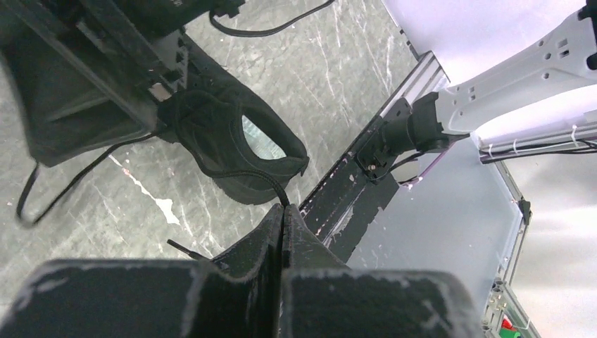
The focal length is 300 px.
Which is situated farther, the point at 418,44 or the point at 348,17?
the point at 418,44

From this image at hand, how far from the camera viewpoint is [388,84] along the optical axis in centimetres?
61.3

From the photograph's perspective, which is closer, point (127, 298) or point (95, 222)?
point (127, 298)

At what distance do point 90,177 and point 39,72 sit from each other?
214 millimetres

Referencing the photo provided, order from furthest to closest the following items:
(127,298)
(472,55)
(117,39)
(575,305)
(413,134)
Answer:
(575,305) > (472,55) > (413,134) > (117,39) > (127,298)

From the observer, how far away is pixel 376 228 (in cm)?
52.9

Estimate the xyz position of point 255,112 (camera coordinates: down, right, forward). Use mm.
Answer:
(-65, -46, 336)

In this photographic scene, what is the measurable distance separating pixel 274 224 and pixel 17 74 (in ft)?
0.446

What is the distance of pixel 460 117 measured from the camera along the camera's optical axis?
41.2 cm

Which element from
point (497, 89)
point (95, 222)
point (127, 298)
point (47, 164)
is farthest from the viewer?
point (497, 89)

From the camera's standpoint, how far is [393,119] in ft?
1.826

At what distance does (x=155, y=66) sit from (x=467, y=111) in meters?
0.390

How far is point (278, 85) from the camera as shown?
1.530 feet

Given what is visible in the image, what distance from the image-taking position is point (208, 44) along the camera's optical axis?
1.359 feet

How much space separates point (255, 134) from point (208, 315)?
39.7 cm

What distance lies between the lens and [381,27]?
0.629m

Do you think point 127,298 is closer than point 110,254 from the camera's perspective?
Yes

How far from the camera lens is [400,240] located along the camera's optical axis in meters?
0.559

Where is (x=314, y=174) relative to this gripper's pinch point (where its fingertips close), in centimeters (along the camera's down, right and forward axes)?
(-1.1, 3.2, 32.9)

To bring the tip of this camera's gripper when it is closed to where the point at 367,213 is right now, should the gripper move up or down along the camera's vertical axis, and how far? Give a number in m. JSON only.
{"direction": "down", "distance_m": 0.056}

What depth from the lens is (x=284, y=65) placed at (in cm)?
47.8

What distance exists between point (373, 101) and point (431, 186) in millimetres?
221

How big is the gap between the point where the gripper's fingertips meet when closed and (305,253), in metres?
0.066

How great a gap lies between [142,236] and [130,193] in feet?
0.163

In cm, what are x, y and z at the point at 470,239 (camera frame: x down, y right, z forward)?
(15.8, 39.6, 69.1)

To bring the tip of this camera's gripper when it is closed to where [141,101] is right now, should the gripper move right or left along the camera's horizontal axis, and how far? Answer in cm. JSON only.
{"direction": "left", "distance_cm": 7.3}

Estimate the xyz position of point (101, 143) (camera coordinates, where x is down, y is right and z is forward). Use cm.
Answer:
(-1.5, -10.7, 16.4)
